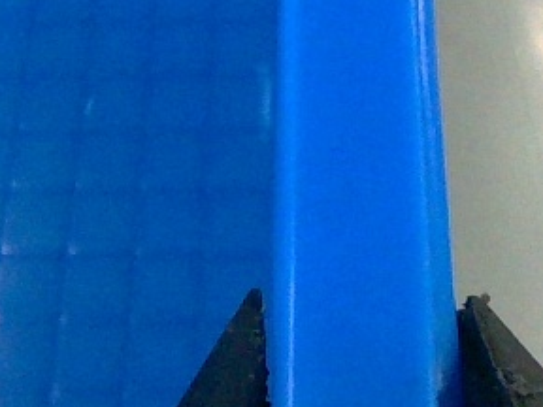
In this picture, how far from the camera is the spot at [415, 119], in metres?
0.082 m
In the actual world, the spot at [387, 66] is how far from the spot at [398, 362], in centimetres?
3.2 cm
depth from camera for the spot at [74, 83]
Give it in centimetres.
25.6 cm
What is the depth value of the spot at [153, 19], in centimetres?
26.0 cm
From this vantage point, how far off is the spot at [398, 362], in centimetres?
7.5 cm
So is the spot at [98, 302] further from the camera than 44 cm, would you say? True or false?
false
